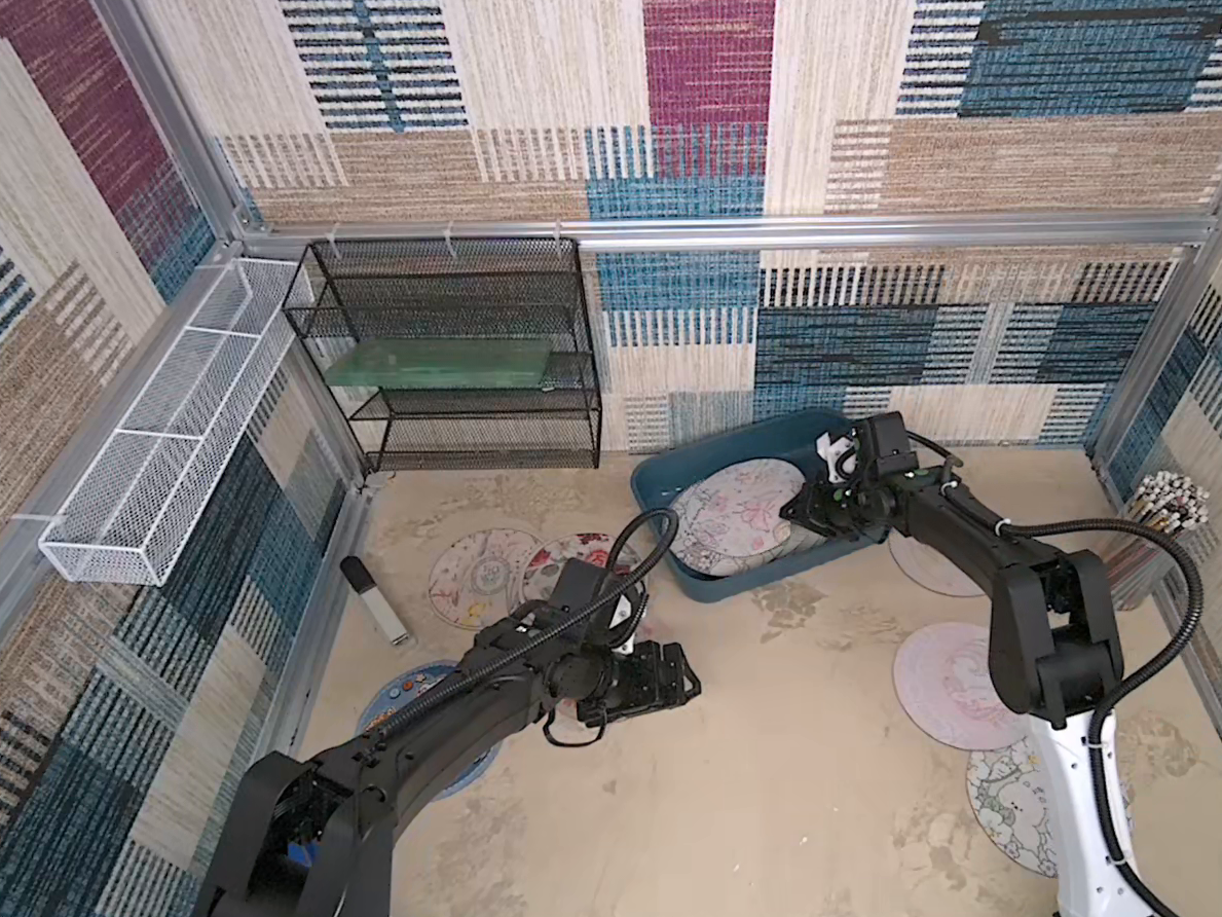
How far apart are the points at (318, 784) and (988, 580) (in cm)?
55.5
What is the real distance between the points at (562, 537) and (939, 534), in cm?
56.0
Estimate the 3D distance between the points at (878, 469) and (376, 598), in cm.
65.8
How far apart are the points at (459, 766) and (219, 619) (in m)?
0.555
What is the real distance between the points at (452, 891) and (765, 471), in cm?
66.8
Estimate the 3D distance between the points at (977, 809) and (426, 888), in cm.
61.3
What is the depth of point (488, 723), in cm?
56.4
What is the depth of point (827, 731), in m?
0.942
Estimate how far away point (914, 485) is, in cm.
82.4
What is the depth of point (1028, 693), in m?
0.645
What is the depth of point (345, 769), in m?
0.473
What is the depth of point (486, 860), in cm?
85.5
